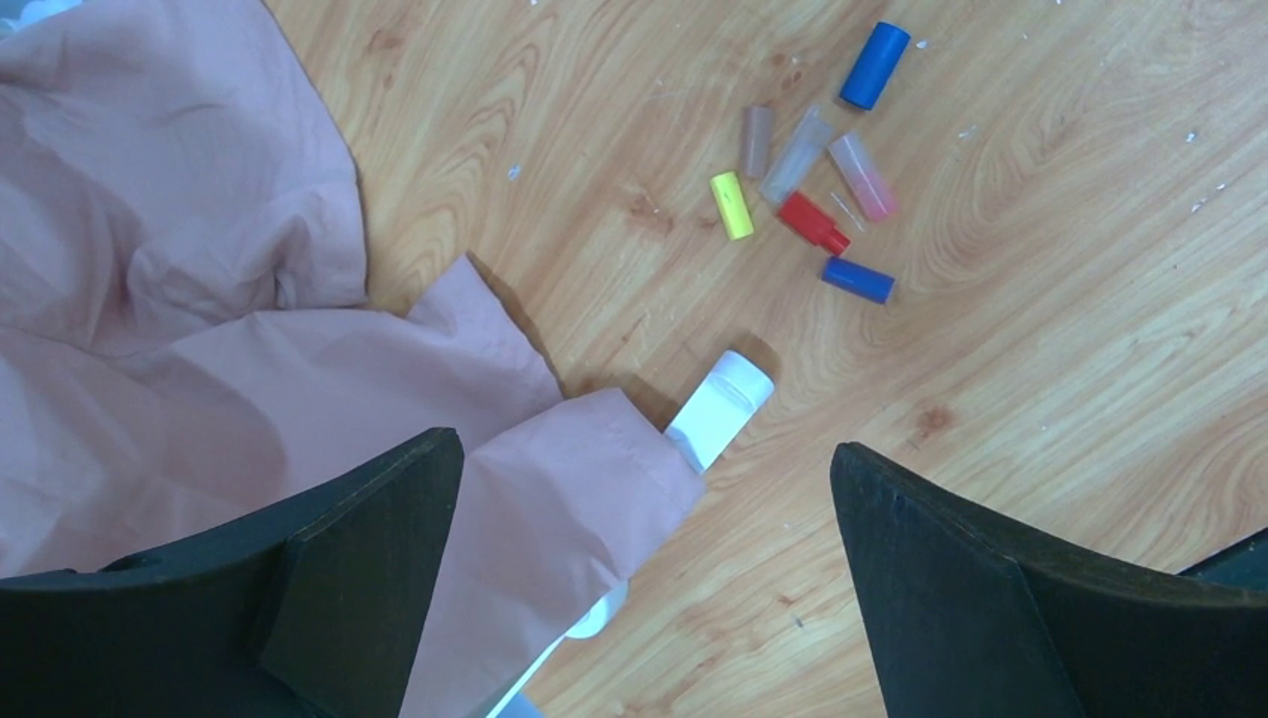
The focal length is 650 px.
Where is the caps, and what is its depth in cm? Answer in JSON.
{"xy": [811, 223], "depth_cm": 28.8}
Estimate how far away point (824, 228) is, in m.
0.287
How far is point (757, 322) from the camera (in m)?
0.319
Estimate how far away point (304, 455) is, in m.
0.376
